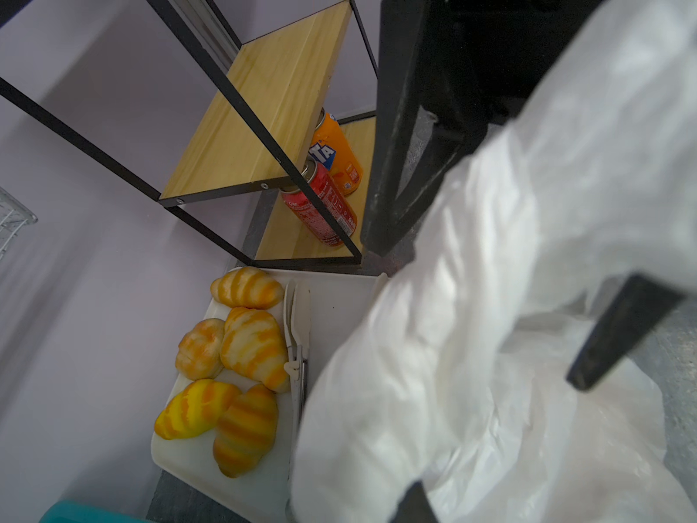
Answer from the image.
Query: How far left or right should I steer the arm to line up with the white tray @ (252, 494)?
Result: It comes to 0.131 m to the left.
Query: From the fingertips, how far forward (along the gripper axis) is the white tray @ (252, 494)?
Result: Close to 0.121 m.
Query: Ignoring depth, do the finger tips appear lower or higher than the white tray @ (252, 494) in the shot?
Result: In the shot, the finger tips appear higher than the white tray @ (252, 494).
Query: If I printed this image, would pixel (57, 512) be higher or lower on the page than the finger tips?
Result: In the image, pixel (57, 512) appears lower than the finger tips.
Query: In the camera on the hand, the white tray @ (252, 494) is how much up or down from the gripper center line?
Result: Estimate: 0.278 m down.
